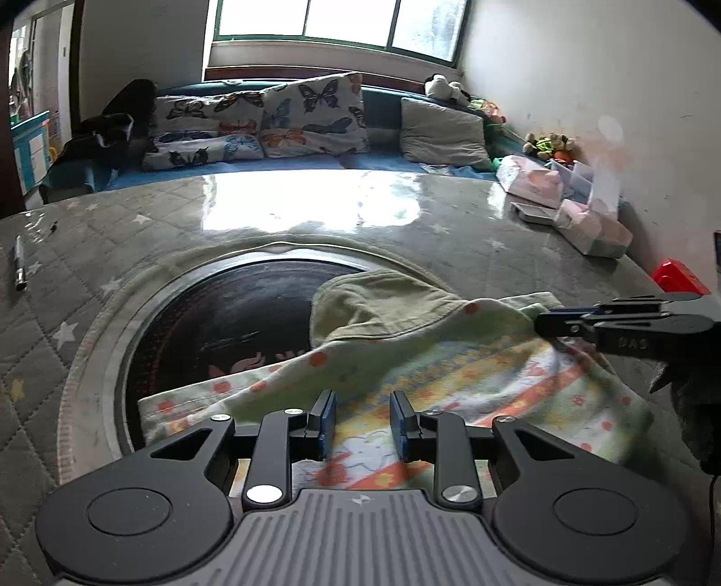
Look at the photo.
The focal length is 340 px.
### Quick check: how far is point 342,216 from point 349,508 (cm)? Roughly is fine.
Somewhere around 34 cm.

### Can you estimate how far point 117,382 is from point 193,93 (cm)? Roughly is fine.
The distance is about 183 cm.

### I'd like the distance from the camera to point 535,222. Give it in cm. Roughly is fine.
Depth: 46 cm.

### Which is the more distant of point 349,508 and point 416,228?
Point 416,228 is further away.

